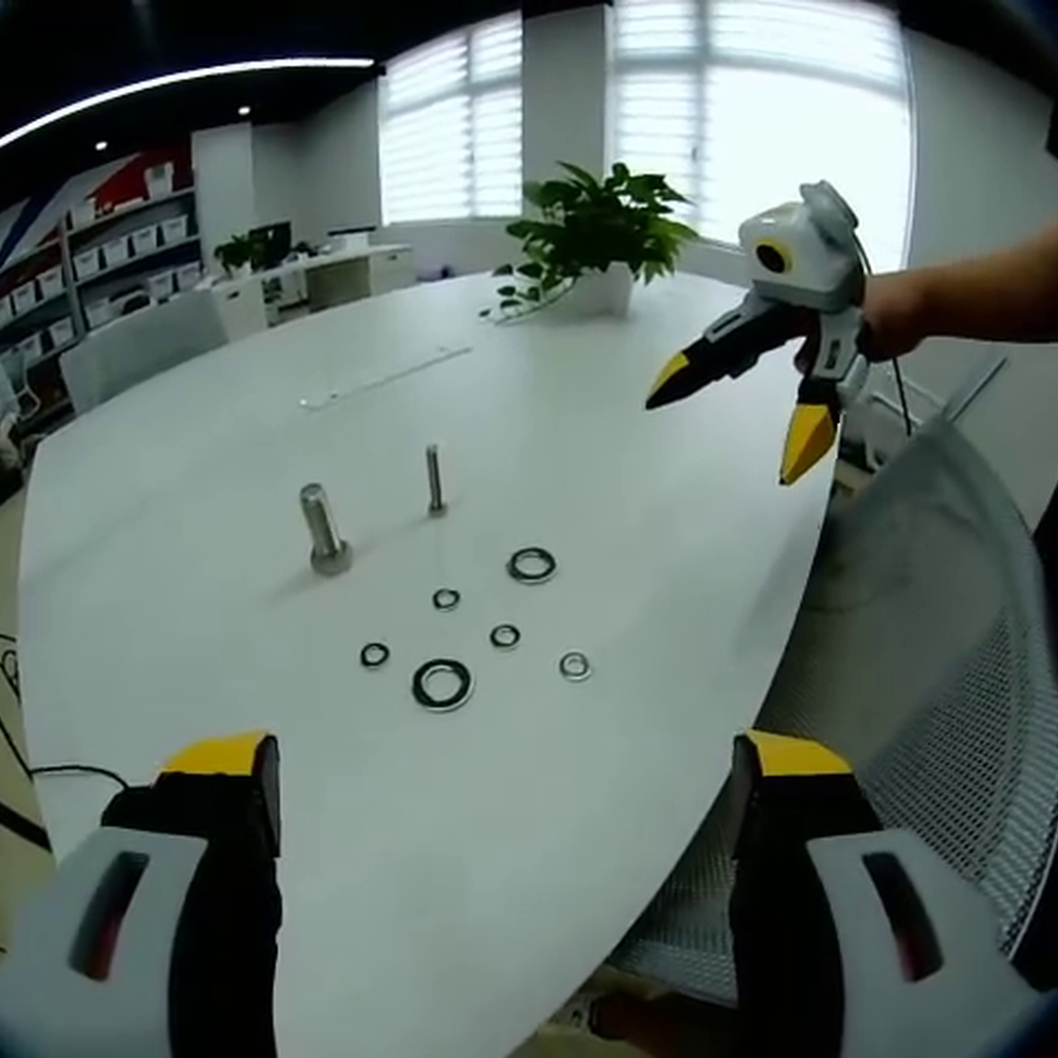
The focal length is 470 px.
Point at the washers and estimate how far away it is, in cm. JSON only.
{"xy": [441, 684], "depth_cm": 26.0}
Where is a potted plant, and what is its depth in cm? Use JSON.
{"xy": [598, 223], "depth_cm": 81.4}
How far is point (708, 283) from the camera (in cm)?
163.4
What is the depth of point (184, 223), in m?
2.724
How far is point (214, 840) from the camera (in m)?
0.060
